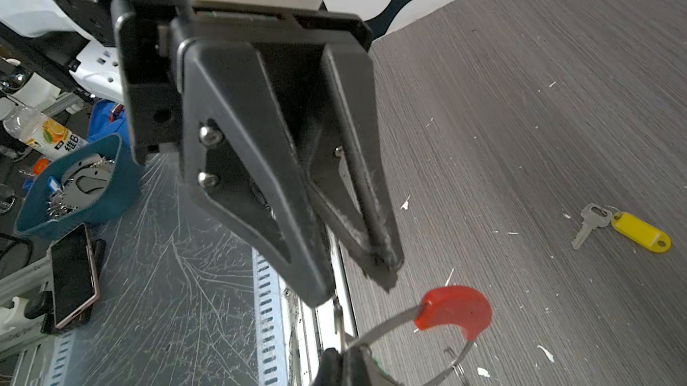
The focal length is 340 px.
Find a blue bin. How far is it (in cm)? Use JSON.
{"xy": [32, 225], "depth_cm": 68.0}
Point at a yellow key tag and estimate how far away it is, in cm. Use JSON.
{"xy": [637, 229], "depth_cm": 33.6}
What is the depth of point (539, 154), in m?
0.41
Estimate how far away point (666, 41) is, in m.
0.42
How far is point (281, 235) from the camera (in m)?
0.12
